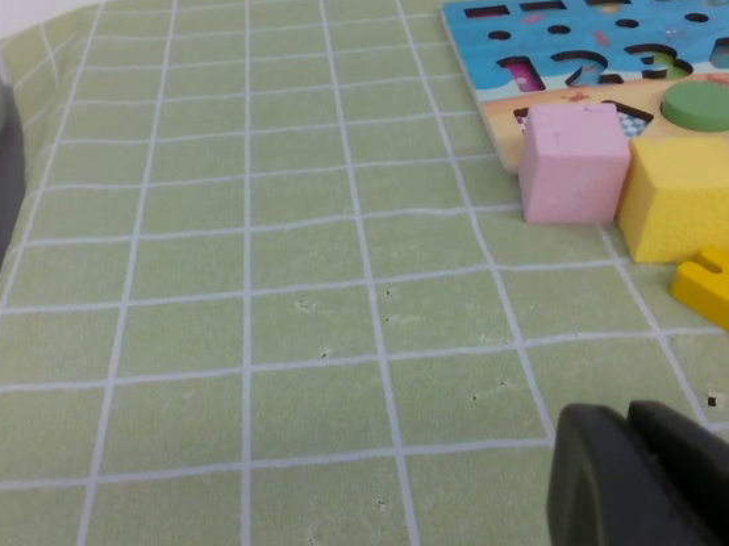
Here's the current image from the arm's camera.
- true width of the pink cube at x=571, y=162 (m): 0.04
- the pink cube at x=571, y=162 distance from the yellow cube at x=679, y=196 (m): 0.04
